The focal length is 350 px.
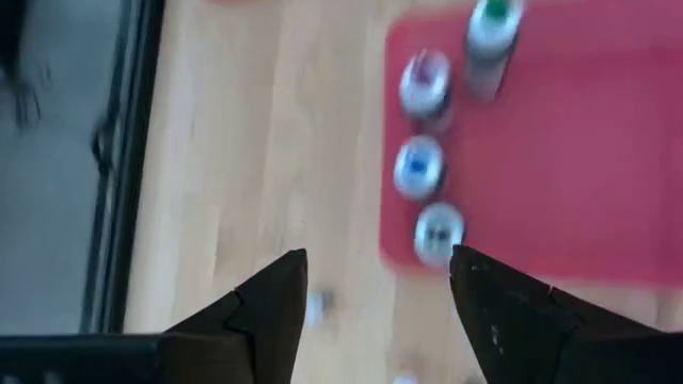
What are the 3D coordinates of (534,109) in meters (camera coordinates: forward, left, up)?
(0.280, -0.155, 0.070)

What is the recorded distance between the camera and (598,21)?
10.67 inches

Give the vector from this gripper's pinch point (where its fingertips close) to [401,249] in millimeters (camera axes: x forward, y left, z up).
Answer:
(194, -40, -28)

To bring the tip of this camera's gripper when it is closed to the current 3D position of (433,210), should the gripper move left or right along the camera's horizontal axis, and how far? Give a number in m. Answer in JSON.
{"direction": "right", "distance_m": 0.066}

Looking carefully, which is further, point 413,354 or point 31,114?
point 31,114

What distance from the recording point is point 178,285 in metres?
0.374

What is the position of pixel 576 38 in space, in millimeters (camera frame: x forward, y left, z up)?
(275, -187, 126)

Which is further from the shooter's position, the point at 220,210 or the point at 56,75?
the point at 56,75

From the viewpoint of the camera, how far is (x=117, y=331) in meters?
0.392

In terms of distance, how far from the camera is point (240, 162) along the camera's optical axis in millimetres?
364

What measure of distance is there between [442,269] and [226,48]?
32.4 centimetres

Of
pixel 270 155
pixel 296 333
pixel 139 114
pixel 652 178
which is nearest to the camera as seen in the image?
pixel 296 333

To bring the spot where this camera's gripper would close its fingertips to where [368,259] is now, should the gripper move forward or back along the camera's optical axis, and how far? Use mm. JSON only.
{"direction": "forward", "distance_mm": 203}

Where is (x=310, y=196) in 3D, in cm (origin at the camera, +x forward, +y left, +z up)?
(33.6, 3.3, -0.1)

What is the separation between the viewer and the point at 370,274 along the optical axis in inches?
12.22

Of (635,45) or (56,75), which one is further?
(56,75)

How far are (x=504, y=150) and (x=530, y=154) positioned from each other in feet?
0.066

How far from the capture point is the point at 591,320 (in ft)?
0.197

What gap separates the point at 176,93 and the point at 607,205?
437 millimetres

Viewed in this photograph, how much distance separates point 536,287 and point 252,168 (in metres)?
0.319

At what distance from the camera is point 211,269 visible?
363 mm

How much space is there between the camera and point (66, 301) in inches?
16.75

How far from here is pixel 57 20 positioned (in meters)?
0.477

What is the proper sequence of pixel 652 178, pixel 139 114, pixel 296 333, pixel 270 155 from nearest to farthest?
pixel 296 333 → pixel 652 178 → pixel 270 155 → pixel 139 114

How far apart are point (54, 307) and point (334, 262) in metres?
0.381

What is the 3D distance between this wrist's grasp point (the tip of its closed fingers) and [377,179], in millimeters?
211

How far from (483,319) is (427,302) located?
0.220 metres
